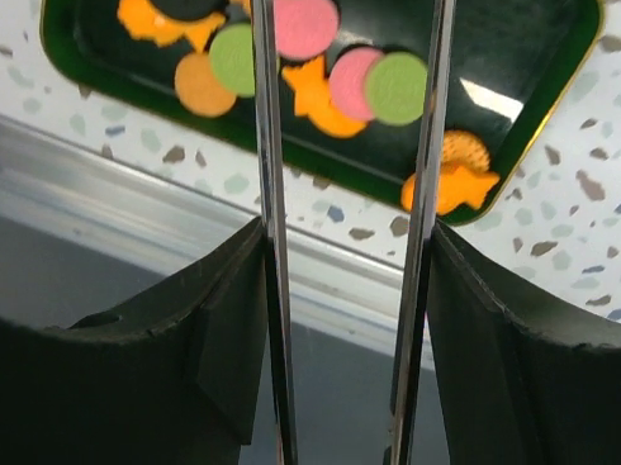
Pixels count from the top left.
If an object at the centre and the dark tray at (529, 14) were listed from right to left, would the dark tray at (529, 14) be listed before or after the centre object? Before.
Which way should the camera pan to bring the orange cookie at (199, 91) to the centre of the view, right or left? Left.
